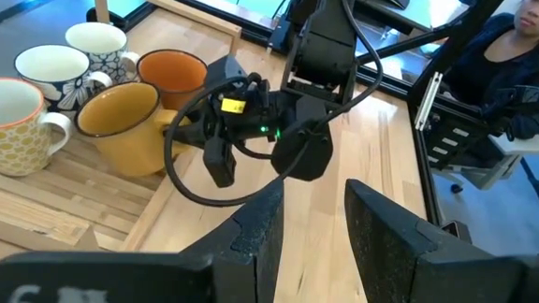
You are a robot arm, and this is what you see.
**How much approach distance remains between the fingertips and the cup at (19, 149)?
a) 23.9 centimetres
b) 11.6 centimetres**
a

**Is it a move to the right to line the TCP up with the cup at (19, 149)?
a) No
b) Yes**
a

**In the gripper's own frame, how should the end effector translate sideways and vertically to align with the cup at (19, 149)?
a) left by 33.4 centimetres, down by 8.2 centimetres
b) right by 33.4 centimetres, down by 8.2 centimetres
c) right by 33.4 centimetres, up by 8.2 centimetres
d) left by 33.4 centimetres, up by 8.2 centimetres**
a

